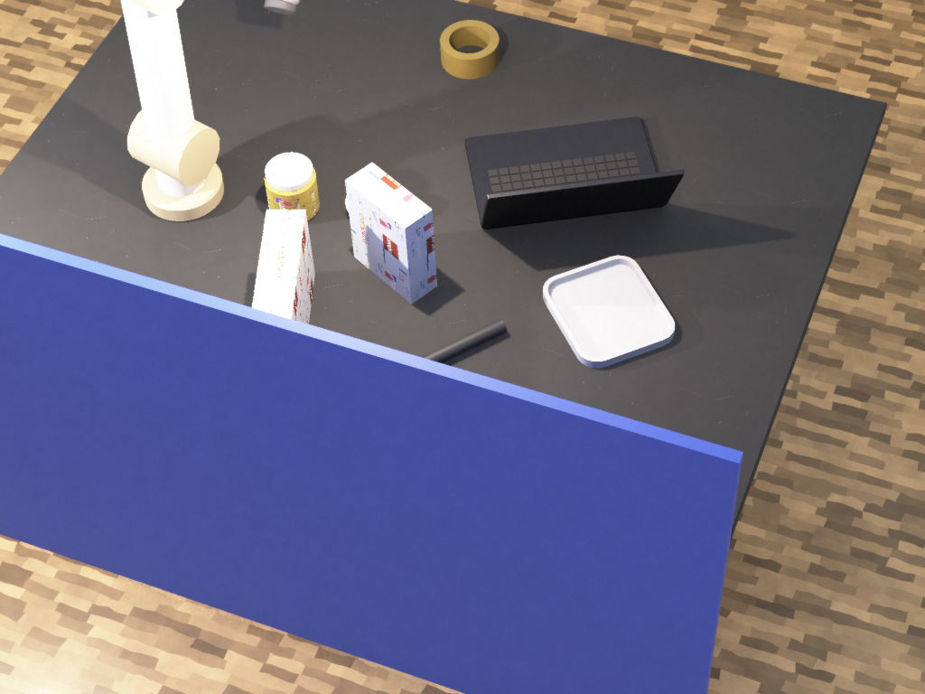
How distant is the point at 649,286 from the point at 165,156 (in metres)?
0.842

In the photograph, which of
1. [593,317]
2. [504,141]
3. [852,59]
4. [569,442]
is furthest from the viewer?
[852,59]

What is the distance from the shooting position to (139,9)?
2.842 metres

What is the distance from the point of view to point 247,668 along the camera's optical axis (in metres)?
3.334

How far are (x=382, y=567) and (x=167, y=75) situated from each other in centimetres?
88.6

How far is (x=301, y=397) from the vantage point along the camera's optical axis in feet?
8.995

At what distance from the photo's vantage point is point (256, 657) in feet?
10.983

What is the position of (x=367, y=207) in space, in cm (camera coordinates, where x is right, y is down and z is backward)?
(-15.5, -22.7, -294.8)

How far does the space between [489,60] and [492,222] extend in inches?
16.11

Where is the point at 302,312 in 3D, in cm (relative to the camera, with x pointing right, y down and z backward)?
(-25.9, -5.6, -293.0)

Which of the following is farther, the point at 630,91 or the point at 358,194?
the point at 630,91

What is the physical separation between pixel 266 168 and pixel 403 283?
1.068ft

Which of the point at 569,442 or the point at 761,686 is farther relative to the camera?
the point at 761,686

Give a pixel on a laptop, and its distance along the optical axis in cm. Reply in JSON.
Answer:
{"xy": [565, 165], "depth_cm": 320.3}

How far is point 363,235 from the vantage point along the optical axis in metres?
3.021

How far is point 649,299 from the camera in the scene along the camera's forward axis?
3.016 m

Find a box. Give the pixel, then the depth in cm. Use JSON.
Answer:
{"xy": [392, 232], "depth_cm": 292.9}

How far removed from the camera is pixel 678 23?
4398 millimetres

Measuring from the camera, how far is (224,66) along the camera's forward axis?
3414 millimetres
